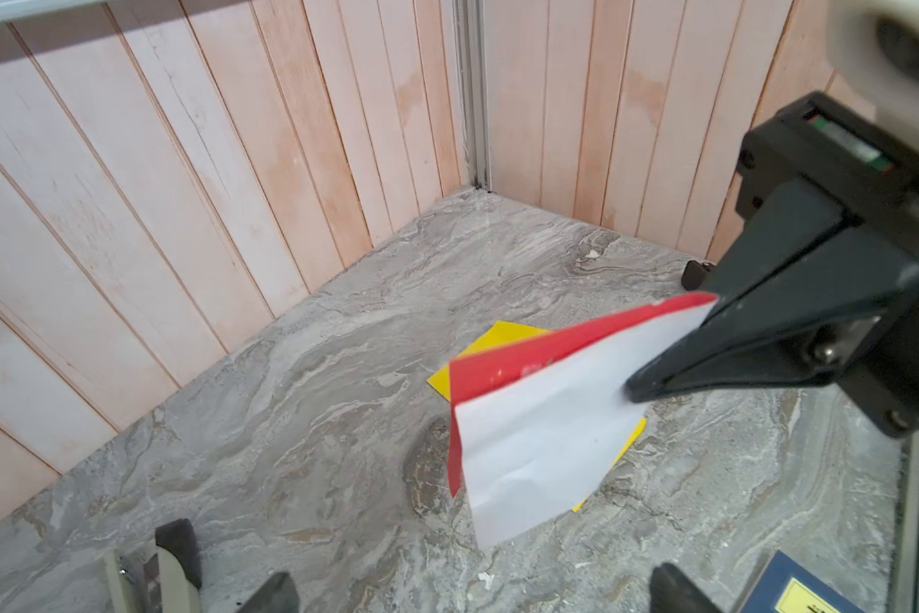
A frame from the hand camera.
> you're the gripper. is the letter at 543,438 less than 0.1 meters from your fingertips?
Yes
